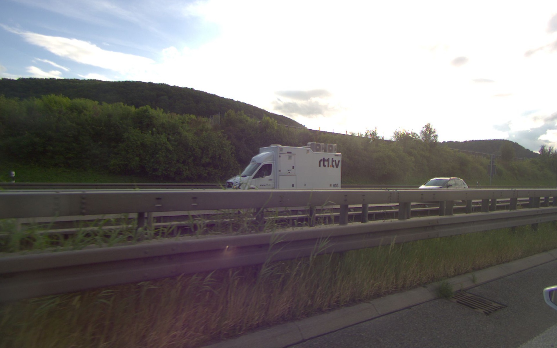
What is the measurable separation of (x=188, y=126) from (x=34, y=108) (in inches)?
416

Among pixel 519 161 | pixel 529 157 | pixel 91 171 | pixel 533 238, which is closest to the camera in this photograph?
pixel 533 238

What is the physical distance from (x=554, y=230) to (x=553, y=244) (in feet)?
3.49

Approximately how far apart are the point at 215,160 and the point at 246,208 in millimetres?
21698

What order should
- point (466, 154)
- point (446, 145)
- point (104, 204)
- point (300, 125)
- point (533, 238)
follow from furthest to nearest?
point (466, 154)
point (446, 145)
point (300, 125)
point (533, 238)
point (104, 204)

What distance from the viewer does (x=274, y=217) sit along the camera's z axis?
10.6ft

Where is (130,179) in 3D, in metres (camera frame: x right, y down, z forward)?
(-11.16, 0.24, 21.18)

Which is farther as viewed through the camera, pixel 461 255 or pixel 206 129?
pixel 206 129

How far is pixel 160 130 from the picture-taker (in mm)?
23461

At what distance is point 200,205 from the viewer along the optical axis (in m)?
2.88

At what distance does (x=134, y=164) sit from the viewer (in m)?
21.1

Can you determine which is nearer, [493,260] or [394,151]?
[493,260]

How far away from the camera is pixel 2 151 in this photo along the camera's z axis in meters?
18.5

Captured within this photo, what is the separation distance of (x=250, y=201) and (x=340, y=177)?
52.0 ft

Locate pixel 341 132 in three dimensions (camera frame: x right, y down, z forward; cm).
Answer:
(929, -646, 4359)

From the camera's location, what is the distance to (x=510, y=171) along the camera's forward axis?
6173cm

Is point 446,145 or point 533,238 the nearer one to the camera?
point 533,238

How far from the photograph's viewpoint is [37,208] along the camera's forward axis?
7.21ft

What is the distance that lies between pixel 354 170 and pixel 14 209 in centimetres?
1814

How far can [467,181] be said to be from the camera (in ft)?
160

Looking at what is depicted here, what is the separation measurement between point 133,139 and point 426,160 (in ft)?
134

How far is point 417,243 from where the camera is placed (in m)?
4.74

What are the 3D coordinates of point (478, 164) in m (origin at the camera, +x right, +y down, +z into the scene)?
(37.82, -2.17, 54.52)
